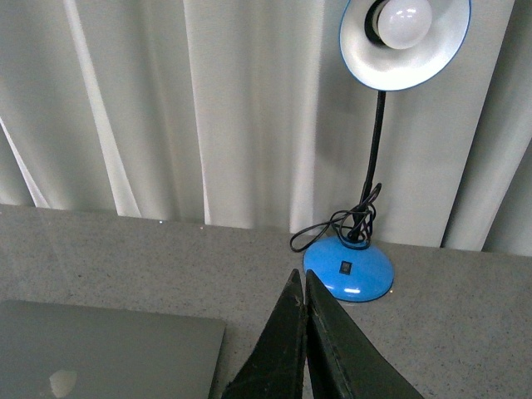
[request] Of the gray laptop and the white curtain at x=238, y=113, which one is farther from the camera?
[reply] the white curtain
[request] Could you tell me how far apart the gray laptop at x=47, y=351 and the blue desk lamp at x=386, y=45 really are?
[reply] 0.504 metres
